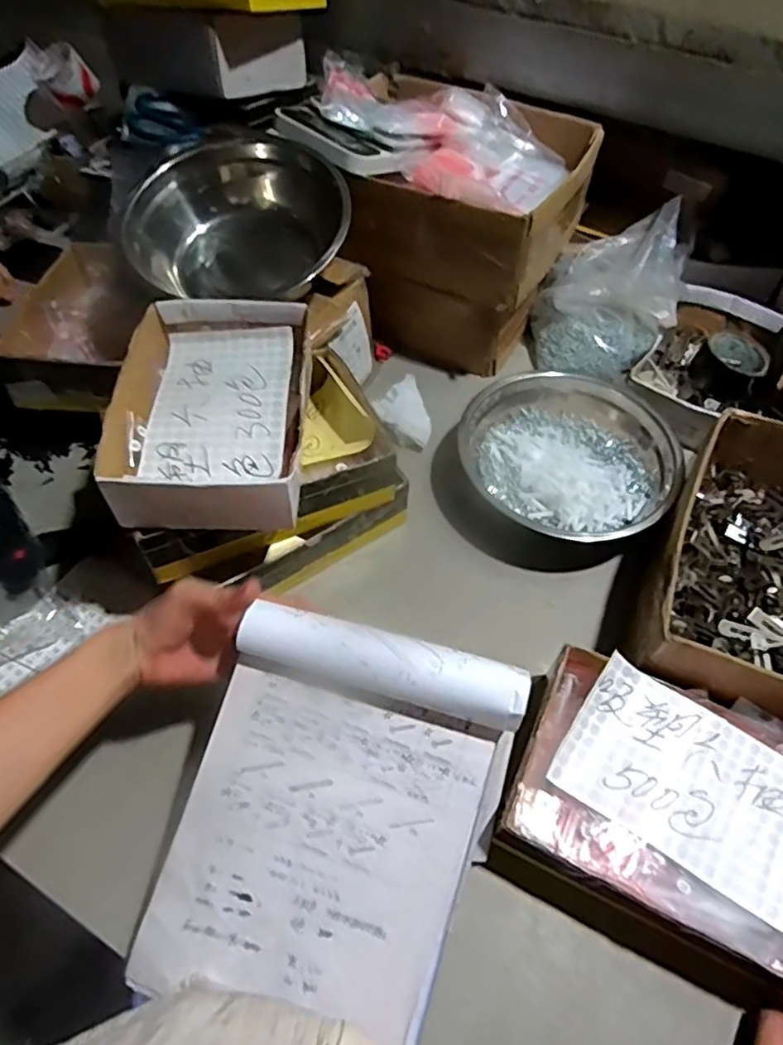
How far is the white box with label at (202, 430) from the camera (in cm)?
58.5
